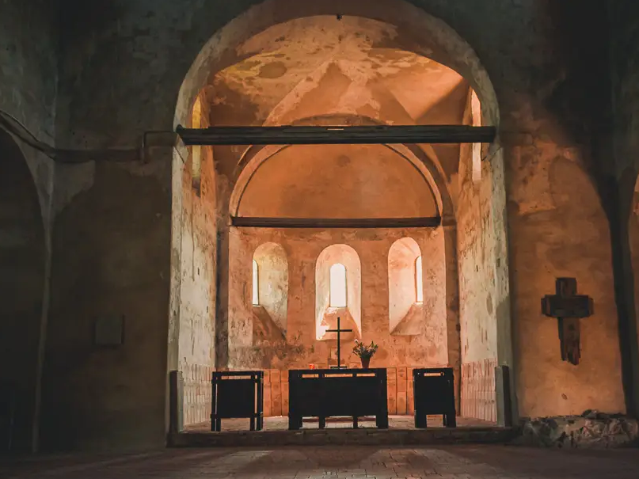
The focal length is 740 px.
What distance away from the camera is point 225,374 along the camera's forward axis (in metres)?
9.18

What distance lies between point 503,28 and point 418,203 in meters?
7.30

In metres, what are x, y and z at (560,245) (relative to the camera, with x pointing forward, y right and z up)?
(8.93, 2.94, -0.08)

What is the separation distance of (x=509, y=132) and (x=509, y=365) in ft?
9.48

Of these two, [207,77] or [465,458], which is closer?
[465,458]

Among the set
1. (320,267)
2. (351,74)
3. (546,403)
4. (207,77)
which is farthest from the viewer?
(320,267)

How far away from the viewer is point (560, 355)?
866cm

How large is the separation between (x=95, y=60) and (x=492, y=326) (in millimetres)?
6749

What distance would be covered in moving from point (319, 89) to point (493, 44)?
497cm

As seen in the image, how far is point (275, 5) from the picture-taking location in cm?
979

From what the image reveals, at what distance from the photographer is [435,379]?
961 centimetres

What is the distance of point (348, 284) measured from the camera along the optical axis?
1718 centimetres

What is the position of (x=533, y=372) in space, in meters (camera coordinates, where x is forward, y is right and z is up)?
(8.62, 2.52, -1.57)

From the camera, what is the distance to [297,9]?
10.0 m

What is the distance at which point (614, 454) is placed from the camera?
7386mm

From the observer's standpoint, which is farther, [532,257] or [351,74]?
[351,74]

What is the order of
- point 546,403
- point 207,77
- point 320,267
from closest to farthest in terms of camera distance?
1. point 546,403
2. point 207,77
3. point 320,267

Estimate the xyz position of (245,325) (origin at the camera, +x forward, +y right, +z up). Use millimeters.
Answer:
(15789, -1568, -1825)

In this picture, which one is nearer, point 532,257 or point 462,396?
point 532,257

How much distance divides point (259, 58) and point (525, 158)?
534 centimetres

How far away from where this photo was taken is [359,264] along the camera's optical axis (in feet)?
55.3

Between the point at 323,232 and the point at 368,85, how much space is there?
4127 mm

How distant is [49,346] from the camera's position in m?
8.82
